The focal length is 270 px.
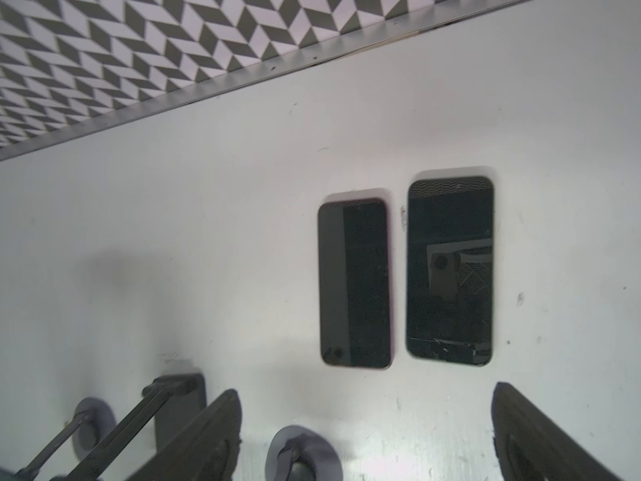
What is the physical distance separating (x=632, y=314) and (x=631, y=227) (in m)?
0.06

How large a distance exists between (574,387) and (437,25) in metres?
0.32

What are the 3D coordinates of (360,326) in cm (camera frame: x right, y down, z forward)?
(3.9, 7.5, 24.3)

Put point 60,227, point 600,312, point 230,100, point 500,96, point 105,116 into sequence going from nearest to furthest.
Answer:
point 600,312 < point 500,96 < point 230,100 < point 105,116 < point 60,227

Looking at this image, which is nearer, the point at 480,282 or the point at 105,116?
the point at 480,282

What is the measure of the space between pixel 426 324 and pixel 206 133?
0.32 meters

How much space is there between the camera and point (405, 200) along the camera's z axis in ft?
0.80

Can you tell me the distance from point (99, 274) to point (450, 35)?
0.50 m

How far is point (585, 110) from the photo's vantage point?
191 mm

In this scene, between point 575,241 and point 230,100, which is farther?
point 230,100

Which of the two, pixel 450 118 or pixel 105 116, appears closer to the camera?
pixel 450 118

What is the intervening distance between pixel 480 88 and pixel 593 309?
19.3 centimetres

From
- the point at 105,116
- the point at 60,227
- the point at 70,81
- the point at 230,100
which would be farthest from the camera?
the point at 60,227

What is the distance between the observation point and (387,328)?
233mm

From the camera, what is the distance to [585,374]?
0.574ft

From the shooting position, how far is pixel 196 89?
1.177ft

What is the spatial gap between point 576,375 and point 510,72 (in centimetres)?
23.8

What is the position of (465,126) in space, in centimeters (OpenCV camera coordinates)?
(13.0, -9.5, 22.7)

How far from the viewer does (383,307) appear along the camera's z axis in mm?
235

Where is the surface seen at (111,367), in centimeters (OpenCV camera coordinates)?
(-26.7, 15.5, 37.7)

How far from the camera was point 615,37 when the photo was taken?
0.19 m

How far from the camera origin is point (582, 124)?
0.19 metres

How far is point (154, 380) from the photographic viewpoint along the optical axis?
0.35m
